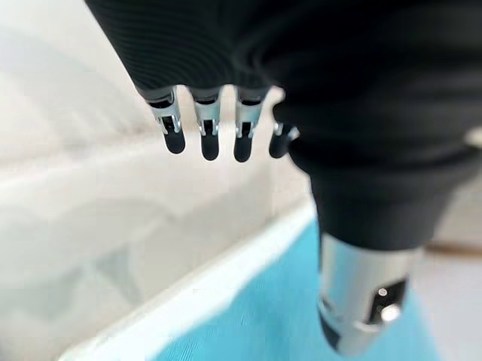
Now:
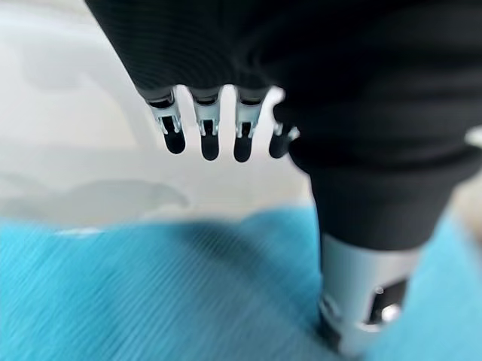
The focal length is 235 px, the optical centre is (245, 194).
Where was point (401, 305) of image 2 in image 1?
on the gripper
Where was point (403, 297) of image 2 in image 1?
on the gripper
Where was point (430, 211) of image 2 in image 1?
on the gripper
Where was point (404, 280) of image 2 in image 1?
on the gripper
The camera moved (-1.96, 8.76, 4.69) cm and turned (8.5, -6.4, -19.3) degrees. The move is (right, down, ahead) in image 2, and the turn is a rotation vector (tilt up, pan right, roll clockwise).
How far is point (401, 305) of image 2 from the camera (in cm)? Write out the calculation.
Same point in image 1: it moves with the camera, so can't triangulate
Estimated depth ~ 7.5 cm
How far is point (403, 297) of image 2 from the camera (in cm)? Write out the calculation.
Same point in image 1: it moves with the camera, so can't triangulate
Estimated depth ~ 7.4 cm
